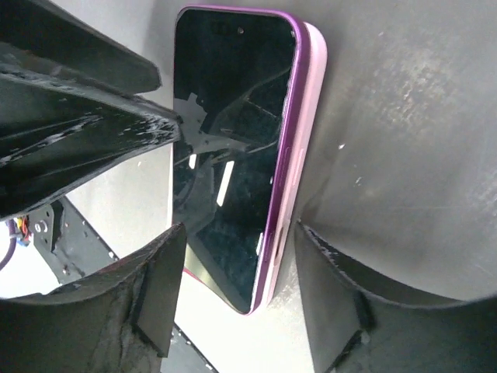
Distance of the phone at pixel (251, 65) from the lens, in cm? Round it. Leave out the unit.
12
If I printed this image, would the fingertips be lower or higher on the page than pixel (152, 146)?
lower
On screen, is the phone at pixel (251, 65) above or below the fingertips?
above
